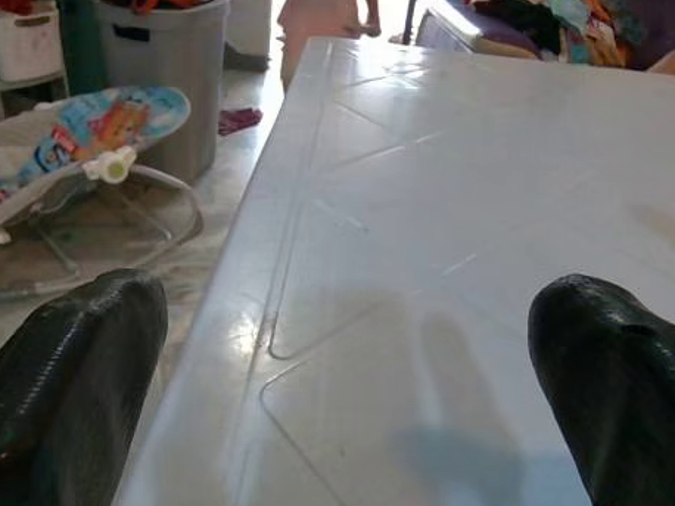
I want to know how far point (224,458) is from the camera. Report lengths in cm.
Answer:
18.7 centimeters.
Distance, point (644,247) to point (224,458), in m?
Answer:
0.266 meters.
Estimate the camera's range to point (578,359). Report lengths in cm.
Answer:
8.7 centimeters.
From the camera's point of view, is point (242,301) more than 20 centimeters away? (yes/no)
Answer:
Yes.
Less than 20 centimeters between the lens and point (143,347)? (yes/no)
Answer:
Yes.
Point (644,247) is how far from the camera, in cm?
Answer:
33.9 centimeters.
